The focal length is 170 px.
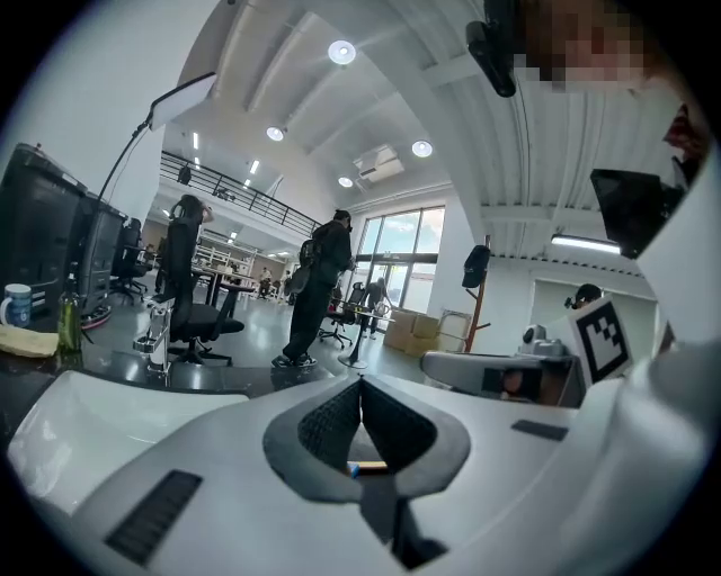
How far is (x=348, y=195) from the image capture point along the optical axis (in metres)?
6.59

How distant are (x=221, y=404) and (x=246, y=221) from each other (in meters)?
6.26

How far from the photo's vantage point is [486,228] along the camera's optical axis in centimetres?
229.1

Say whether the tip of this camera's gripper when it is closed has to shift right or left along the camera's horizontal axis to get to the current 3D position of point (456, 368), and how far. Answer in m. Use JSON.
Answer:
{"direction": "right", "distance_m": 0.081}

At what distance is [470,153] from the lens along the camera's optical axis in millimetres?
1303

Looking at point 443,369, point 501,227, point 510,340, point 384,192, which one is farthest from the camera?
point 384,192

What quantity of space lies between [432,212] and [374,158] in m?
2.47

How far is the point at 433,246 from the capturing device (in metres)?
4.77

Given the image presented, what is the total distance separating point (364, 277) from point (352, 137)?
4.70 m

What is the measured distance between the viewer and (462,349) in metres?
3.30

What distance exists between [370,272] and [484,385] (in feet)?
19.89

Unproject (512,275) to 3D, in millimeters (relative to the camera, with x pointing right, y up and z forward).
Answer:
(3404, 320, 3040)

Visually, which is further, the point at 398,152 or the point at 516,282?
the point at 398,152

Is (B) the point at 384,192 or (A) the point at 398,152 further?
(B) the point at 384,192

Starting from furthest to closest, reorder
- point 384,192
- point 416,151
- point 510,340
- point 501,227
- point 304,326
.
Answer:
point 384,192, point 416,151, point 510,340, point 501,227, point 304,326

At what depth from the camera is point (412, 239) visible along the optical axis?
208.53 inches

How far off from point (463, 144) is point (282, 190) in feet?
20.96

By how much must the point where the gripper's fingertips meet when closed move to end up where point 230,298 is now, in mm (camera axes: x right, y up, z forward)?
(-816, -5, 804)

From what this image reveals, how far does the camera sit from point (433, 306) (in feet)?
13.59

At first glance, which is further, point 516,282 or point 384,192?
point 384,192

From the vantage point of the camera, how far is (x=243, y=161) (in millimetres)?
4496

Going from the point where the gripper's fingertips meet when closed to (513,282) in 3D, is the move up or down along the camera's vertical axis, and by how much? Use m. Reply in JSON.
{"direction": "up", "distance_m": 0.196}

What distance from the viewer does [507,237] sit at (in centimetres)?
246.7

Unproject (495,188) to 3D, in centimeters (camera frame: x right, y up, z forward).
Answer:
(174.5, 130.5, 165.0)

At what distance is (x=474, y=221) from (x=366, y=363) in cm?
268.5

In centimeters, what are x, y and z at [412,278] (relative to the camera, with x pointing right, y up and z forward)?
(164.5, 33.8, 509.7)

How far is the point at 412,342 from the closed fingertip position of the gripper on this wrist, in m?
3.75
